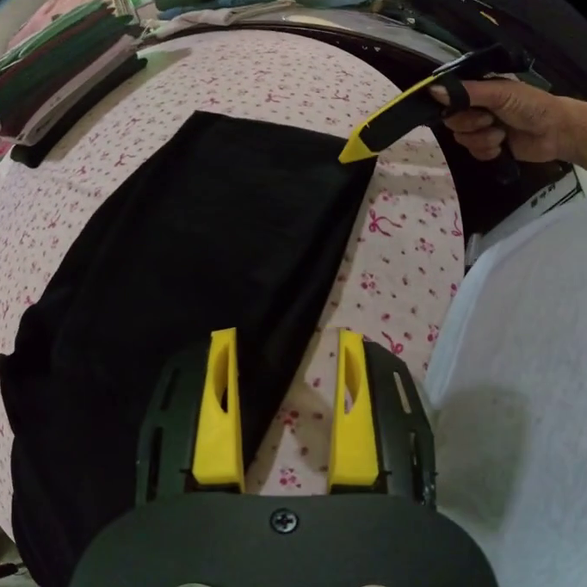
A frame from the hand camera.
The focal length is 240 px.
> distance the spot at pixel column 331, row 139 and the spot at pixel column 365, row 221
Options: 5in | 2in
5in
> How far away does the spot at pixel column 212, row 242 sit from the point where this was shot?
Options: 3in | 9in | 5in
9in
> From where this photo was taken, how far away is the spot at pixel column 365, row 221?
Options: 5in | 10in | 7in | 14in
10in
> Find the depth of the spot at pixel column 259, row 410.
Options: 7in | 13in
7in
